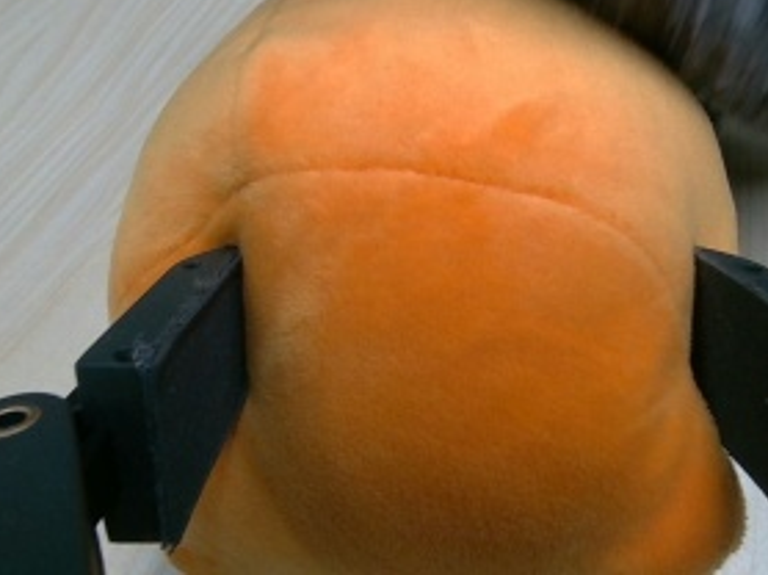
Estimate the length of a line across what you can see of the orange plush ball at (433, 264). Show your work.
Physical size ≈ 8.7 cm
Endpoints: (111, 264), (692, 264)
Apparent size = 692 − 111 = 581 px
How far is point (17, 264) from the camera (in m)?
0.204
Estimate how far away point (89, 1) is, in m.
0.320
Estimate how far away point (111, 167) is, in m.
0.232
